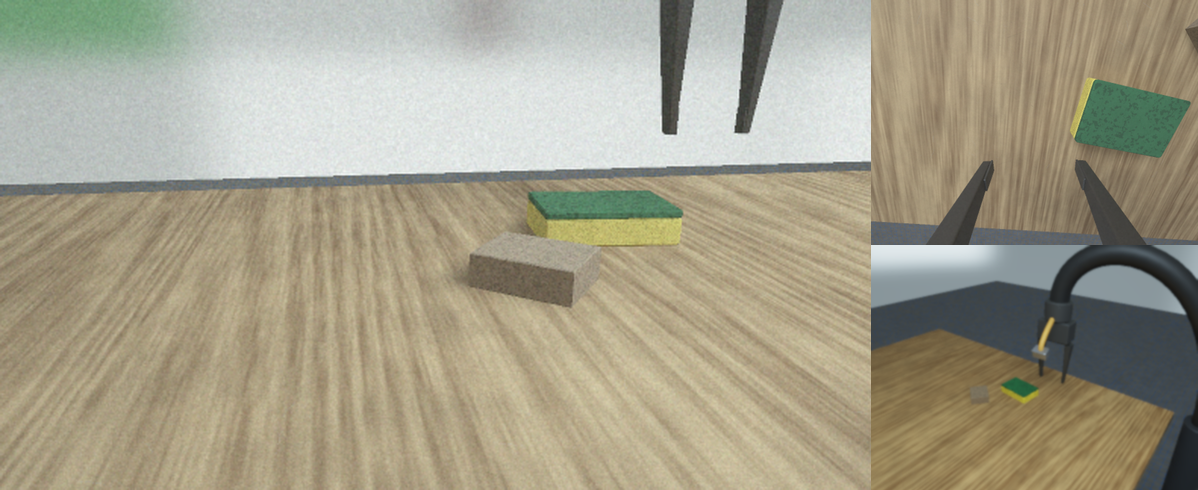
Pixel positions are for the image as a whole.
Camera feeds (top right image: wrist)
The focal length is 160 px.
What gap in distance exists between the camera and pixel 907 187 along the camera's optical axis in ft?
0.723

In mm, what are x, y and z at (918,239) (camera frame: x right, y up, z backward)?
(-1062, -1068, -1476)

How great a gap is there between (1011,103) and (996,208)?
16.1cm

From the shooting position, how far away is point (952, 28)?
15.8 centimetres

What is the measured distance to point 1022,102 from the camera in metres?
0.186

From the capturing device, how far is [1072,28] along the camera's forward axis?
162 millimetres

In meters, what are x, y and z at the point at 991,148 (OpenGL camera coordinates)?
(-0.055, -0.033, -0.205)

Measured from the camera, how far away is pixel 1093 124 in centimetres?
16.8

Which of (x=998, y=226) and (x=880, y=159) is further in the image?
(x=998, y=226)

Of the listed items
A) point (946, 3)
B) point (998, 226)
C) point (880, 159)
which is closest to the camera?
point (946, 3)

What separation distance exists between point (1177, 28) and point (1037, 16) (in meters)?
0.144

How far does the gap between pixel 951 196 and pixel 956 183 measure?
0.082 feet

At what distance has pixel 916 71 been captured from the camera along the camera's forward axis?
170 millimetres

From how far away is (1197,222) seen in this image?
26.4 centimetres

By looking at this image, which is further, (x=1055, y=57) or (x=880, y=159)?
(x=880, y=159)

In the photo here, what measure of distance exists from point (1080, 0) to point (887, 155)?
0.930 feet

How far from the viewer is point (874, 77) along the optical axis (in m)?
0.171

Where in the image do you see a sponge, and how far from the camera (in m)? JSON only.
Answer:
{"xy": [1126, 118], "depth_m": 0.167}
